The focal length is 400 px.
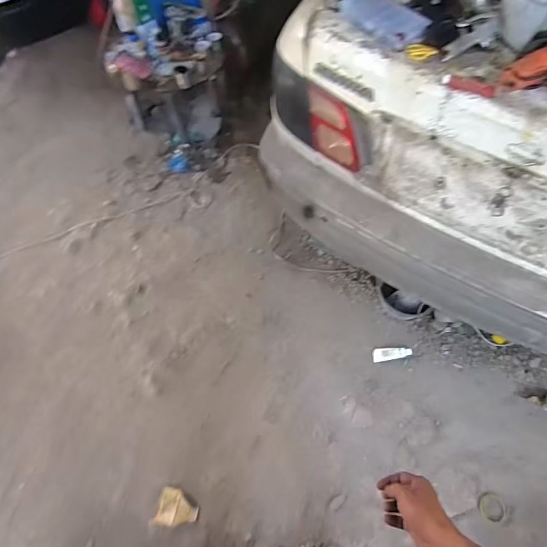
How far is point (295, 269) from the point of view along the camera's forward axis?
182.8 cm

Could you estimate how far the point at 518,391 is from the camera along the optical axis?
4.618ft

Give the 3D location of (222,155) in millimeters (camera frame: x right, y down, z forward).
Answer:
(-267, -654, 2219)

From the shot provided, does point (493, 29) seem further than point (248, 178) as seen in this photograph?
No

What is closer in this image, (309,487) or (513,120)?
(513,120)

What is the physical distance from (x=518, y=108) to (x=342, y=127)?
44.3 cm

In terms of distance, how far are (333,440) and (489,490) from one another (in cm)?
56.6

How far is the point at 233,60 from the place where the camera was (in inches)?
90.17

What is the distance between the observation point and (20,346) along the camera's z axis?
1.762 metres

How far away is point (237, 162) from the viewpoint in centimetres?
221.5

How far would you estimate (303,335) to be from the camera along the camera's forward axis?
165.3cm

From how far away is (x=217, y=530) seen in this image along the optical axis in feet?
4.456

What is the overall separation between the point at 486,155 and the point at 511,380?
101.7 centimetres

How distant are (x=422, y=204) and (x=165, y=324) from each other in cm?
115.2

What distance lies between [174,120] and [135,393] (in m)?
1.404

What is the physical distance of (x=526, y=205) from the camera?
919 mm

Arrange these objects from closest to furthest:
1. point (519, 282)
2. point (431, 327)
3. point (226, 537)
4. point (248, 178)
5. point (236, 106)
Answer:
point (519, 282), point (226, 537), point (431, 327), point (248, 178), point (236, 106)

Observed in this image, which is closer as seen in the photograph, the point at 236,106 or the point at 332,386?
the point at 332,386

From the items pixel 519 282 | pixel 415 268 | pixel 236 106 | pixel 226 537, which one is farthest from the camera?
pixel 236 106

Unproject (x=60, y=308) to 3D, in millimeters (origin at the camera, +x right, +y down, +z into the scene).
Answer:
(-907, 147, 1863)

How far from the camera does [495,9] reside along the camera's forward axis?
2.699 ft

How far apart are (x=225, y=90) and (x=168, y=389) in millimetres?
1695

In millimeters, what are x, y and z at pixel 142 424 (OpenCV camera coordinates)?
(-468, 556, 1556)
